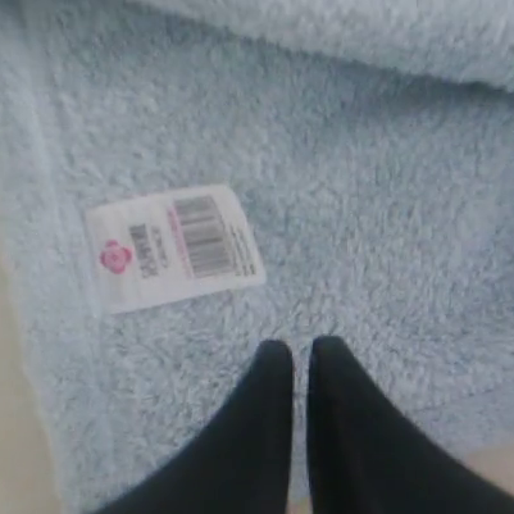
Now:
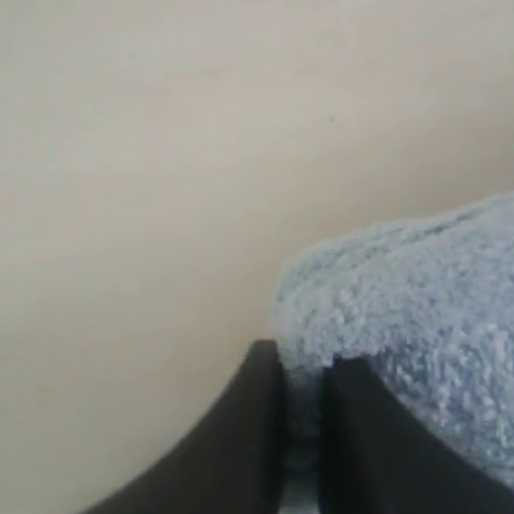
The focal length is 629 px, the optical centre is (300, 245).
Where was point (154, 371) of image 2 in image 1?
out of view
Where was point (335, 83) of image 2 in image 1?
out of view
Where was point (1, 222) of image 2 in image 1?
out of view
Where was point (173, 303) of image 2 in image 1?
out of view
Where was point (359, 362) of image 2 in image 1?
on the gripper
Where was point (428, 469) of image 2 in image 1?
on the gripper
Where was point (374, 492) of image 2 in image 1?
on the gripper
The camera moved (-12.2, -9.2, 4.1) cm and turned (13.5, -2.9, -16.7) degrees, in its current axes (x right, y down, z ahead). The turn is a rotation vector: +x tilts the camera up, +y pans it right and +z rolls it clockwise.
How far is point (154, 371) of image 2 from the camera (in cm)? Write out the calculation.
In image 1: out of view, so can't triangulate
Estimated depth ≈ 16.3 cm
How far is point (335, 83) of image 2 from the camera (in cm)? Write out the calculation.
In image 1: out of view, so can't triangulate
Estimated depth ≈ 17.3 cm
